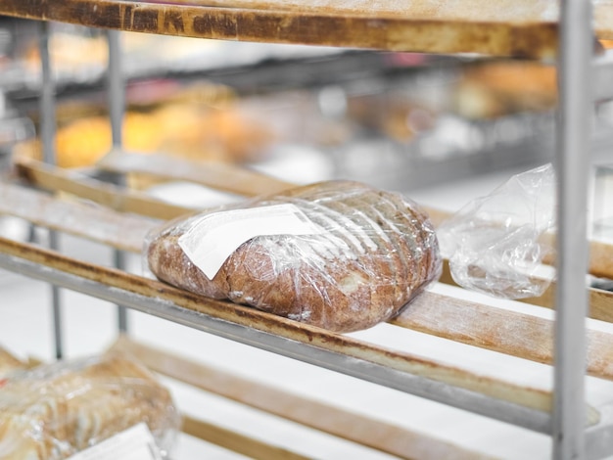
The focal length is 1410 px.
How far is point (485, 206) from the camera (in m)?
1.47
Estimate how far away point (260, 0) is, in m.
1.34
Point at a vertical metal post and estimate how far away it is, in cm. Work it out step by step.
Position in the image: (50, 159)
Opposite edges: (44, 23), (59, 358)
Span in the image = sqrt((59 - 44)**2 + (358 - 23)**2) = 335 px
Actual span ~ 43.6 cm
Distance = focal length * actual span / span in the image = 1410 * 43.6 / 335 = 183.5 cm
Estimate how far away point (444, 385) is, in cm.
120.9
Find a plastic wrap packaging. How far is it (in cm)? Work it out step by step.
Position in the image: (304, 254)
Opposite edges: (145, 252), (439, 254)
Span in the image = sqrt((439 - 145)**2 + (254 - 252)**2) = 294 px
Actual span ~ 28.3 cm
Distance = focal length * actual span / span in the image = 1410 * 28.3 / 294 = 135.7 cm
